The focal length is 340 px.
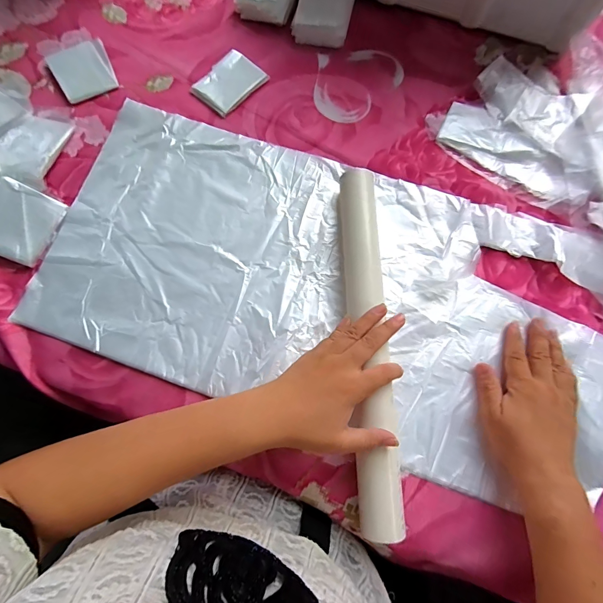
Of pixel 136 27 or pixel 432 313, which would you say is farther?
pixel 136 27

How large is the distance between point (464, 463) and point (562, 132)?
0.400 meters

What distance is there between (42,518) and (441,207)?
0.457 m

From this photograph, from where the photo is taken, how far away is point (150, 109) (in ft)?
1.401

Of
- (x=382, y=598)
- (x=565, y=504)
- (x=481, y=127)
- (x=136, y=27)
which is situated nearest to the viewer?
(x=565, y=504)

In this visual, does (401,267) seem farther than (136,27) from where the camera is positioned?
No

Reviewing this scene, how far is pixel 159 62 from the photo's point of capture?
1.488ft

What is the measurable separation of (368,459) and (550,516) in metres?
0.146

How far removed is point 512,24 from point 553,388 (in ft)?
1.512

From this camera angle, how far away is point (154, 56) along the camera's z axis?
45.5 centimetres

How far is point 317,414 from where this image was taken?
280 millimetres

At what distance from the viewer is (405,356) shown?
1.178ft

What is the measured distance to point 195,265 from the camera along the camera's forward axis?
38.5 centimetres

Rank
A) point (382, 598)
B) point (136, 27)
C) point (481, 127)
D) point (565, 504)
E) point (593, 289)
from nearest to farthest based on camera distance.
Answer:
point (565, 504) < point (382, 598) < point (593, 289) < point (481, 127) < point (136, 27)

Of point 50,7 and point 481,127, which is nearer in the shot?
point 481,127

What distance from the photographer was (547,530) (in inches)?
10.67

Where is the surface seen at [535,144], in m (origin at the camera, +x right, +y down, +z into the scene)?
(0.283, -0.190, 0.407)

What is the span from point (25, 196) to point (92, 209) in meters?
0.072

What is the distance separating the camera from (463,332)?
0.363 metres

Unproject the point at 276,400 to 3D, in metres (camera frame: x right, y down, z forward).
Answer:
(-0.021, 0.082, 0.281)

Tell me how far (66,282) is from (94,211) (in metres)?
0.089

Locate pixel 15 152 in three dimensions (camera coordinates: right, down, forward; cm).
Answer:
(-33.6, -17.5, 39.6)

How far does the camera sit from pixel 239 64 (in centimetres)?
44.6
